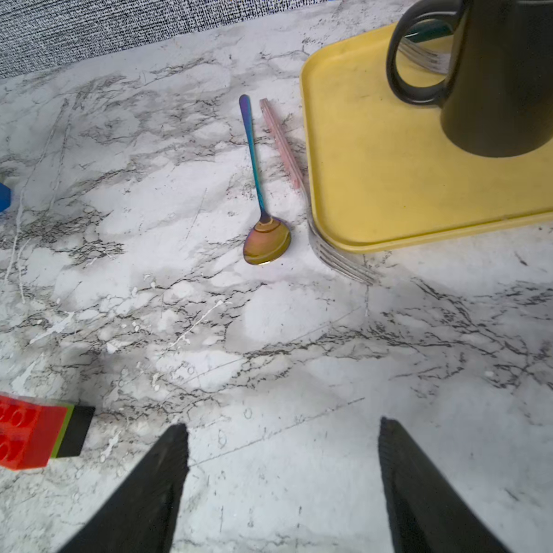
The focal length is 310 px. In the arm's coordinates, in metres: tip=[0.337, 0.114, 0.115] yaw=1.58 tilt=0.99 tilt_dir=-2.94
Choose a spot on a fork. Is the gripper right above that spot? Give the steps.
Fork: pixel (354, 269)
Going straight down, the gripper lands at: (330, 447)
Gap right in the image ≈ 0.025 m
Gap up in the image ≈ 0.104 m
Image right, in the arm's axes = (cos(yaw), sin(yaw)) = (cos(1.58), sin(1.58)) = (-0.009, 1.000)
Image up, in the arm's axes = (-sin(yaw), cos(yaw)) = (-1.000, -0.009)
Move = gap right * image right + gap up * image up = 0.025 * (-0.009, 1.000) + 0.104 * (-1.000, -0.009) = (-0.104, 0.024) m
New position = tip + move = (0.337, 0.114) + (-0.104, 0.024) = (0.233, 0.138) m
Length of the move = sqrt((-0.104)^2 + 0.024^2) = 0.107 m
Lined up (within 0.02 m)? 0.107 >= 0.02, so no
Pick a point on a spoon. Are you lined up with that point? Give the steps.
Spoon: pixel (268, 240)
Going straight down, the gripper lands at: (330, 447)
Gap right in the image ≈ -0.037 m
Gap up in the image ≈ 0.131 m
Image right, in the arm's axes = (cos(yaw), sin(yaw)) = (cos(1.58), sin(1.58)) = (-0.009, 1.000)
Image up, in the arm's axes = (-sin(yaw), cos(yaw)) = (-1.000, -0.009)
Move = gap right * image right + gap up * image up = -0.037 * (-0.009, 1.000) + 0.131 * (-1.000, -0.009) = (-0.131, -0.038) m
New position = tip + move = (0.337, 0.114) + (-0.131, -0.038) = (0.206, 0.076) m
Length of the move = sqrt((-0.131)^2 + (-0.038)^2) = 0.136 m
Lined up (within 0.02 m)? 0.136 >= 0.02, so no
